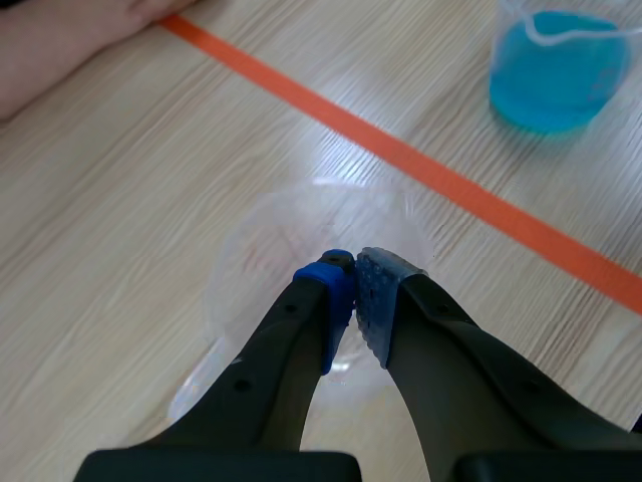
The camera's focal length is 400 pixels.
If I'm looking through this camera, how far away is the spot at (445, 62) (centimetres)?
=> It's roughly 30.1 centimetres from the lens.
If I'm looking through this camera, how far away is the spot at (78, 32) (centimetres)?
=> It's roughly 35.7 centimetres from the lens.
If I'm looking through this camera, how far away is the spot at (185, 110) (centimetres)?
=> It's roughly 33.3 centimetres from the lens.
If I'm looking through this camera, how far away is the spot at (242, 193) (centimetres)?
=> It's roughly 29.0 centimetres from the lens.
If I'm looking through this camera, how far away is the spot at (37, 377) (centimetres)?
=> It's roughly 26.4 centimetres from the lens.
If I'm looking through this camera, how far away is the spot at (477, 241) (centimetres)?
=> It's roughly 24.3 centimetres from the lens.
